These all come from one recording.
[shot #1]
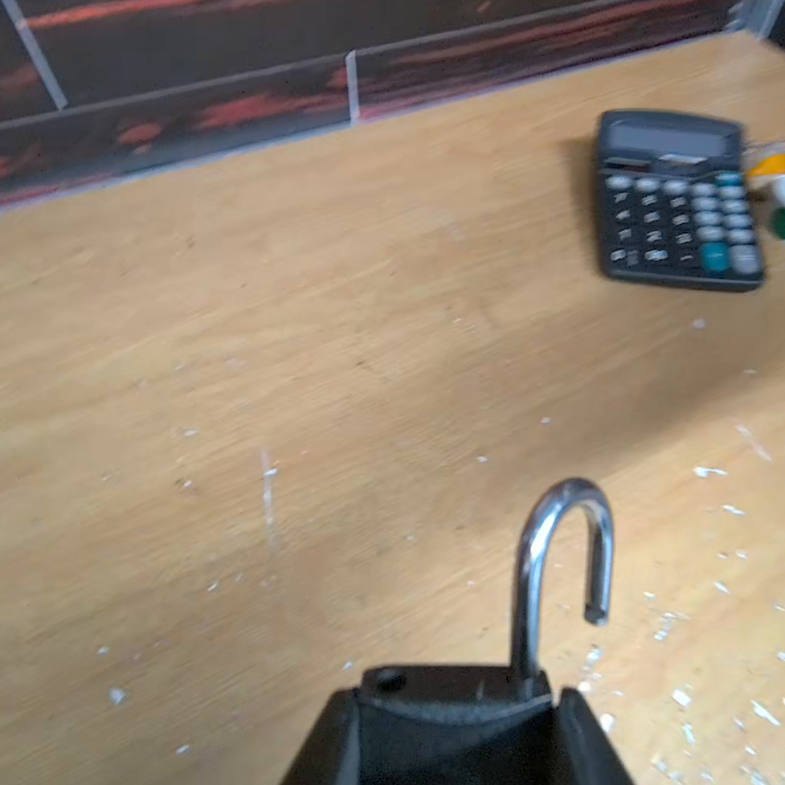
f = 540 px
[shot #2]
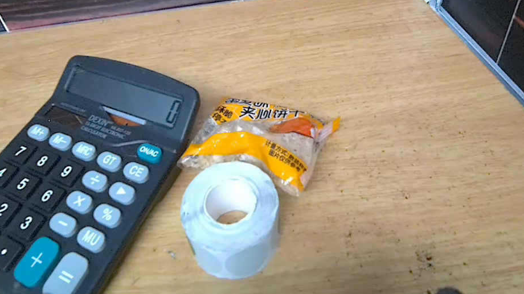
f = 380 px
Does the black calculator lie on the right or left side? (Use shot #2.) left
